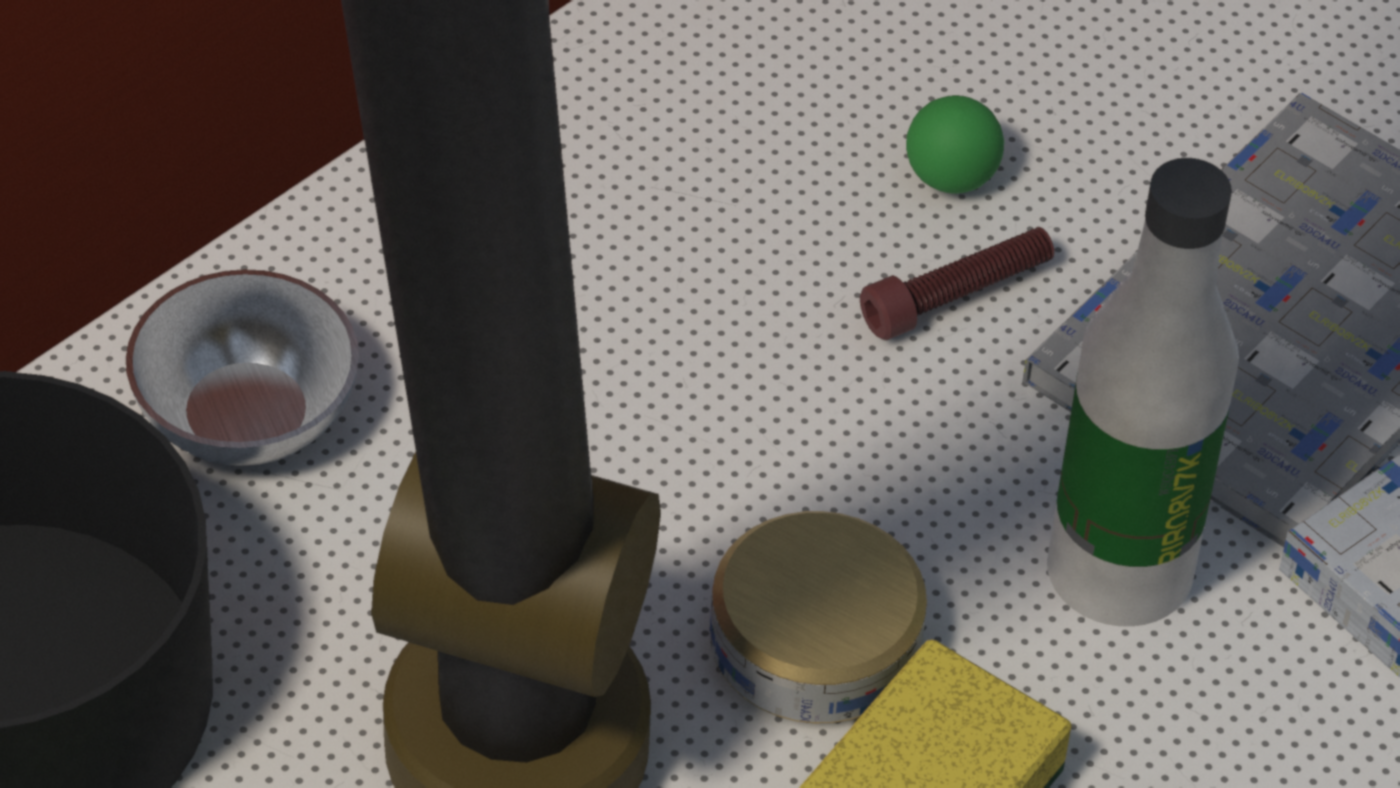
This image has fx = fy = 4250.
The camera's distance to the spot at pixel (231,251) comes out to 6.0 feet.
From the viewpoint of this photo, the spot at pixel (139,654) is 5.5 feet away.
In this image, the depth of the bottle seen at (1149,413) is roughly 5.3 feet.
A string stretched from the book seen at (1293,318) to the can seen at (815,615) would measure 0.9 feet.
